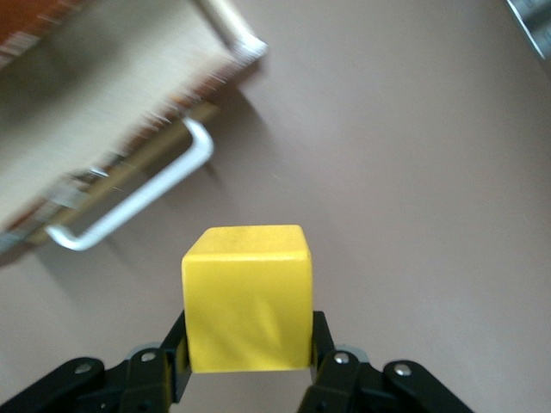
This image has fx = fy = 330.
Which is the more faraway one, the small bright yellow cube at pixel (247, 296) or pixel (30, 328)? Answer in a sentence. Of the small bright yellow cube at pixel (247, 296) and pixel (30, 328), the one sitting further away is pixel (30, 328).
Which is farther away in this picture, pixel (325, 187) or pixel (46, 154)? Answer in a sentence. When pixel (325, 187) and pixel (46, 154) are compared by camera distance, the farther is pixel (325, 187).
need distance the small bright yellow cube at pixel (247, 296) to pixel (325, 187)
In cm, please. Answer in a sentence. In the real scene, the small bright yellow cube at pixel (247, 296) and pixel (325, 187) are separated by 33.5 centimetres, point to point.
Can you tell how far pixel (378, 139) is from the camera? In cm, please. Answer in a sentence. From where the picture was taken, pixel (378, 139) is about 44.1 centimetres away.
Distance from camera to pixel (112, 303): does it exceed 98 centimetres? No
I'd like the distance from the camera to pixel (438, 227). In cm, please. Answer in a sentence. Pixel (438, 227) sits 45.0 centimetres from the camera.
